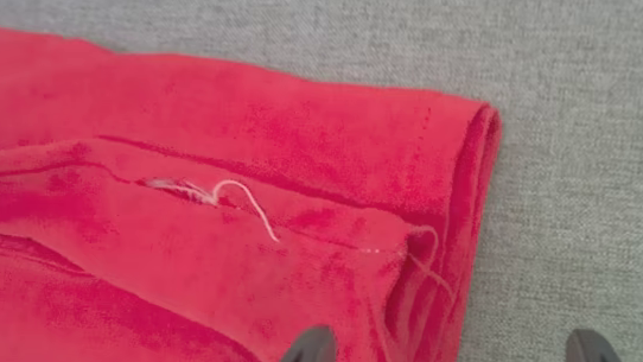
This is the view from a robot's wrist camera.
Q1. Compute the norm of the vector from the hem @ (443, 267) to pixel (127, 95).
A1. 10.2 cm

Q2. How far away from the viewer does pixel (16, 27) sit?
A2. 21.8 cm

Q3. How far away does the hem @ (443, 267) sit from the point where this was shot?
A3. 13.8 cm

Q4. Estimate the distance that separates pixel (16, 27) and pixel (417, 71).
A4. 13.7 cm

